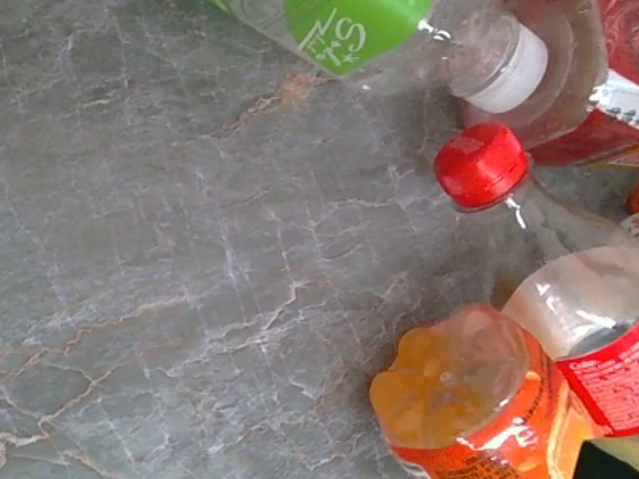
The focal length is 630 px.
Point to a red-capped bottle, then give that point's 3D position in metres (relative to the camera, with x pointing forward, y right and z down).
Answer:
(485, 163), at (0.219, 0.056, -0.026)

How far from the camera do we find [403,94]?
257mm

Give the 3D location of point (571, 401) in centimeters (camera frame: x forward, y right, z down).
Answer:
(21.2, 8.1, 5.3)

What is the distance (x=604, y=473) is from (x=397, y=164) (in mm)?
176

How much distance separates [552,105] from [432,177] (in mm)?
53

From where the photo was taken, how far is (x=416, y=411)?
0.689 feet

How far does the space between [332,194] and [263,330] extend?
57 millimetres

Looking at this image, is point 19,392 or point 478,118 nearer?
point 19,392

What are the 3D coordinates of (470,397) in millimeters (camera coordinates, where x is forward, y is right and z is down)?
(201, 47, 49)

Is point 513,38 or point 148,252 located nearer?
point 148,252

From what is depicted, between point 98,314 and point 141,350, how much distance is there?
0.060 ft

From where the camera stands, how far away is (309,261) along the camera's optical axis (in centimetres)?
22.9

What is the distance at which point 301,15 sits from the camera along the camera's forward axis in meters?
0.19

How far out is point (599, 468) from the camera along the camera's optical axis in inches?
3.54

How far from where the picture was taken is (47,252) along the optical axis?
0.18 meters

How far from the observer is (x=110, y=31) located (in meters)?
0.19

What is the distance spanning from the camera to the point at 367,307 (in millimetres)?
242

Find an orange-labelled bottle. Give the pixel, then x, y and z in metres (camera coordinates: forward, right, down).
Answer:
(478, 424), at (0.193, 0.047, 0.056)

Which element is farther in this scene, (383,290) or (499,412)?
(383,290)
